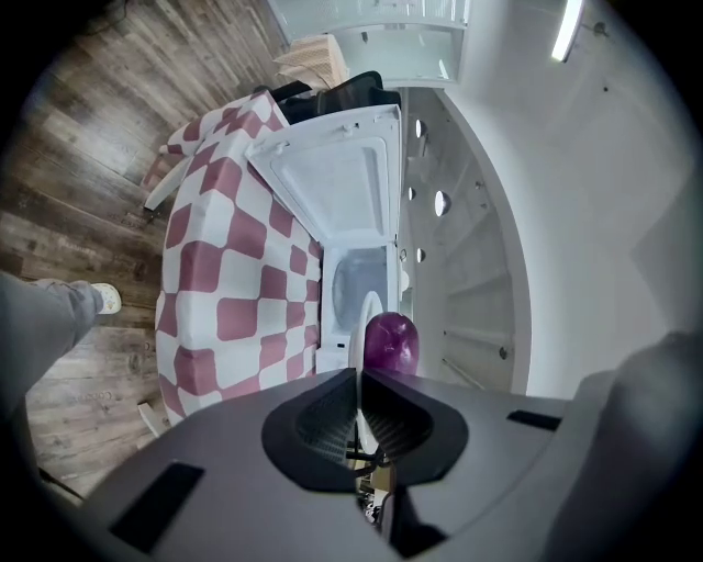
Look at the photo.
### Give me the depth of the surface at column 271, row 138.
The camera sees the surface at column 271, row 138 at a depth of 0.194 m.

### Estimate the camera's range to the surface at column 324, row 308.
In this image, the depth of the surface at column 324, row 308 is roughly 0.525 m.

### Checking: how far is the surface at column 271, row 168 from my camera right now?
Looking through the camera, the surface at column 271, row 168 is about 0.235 m away.

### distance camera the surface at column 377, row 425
Along the camera's viewing axis, the surface at column 377, row 425 is 0.082 m out.

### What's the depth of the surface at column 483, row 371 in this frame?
From the viewpoint of this photo, the surface at column 483, row 371 is 2.593 m away.

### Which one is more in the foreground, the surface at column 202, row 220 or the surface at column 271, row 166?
Checking the surface at column 202, row 220 against the surface at column 271, row 166, the one with less depth is the surface at column 202, row 220.

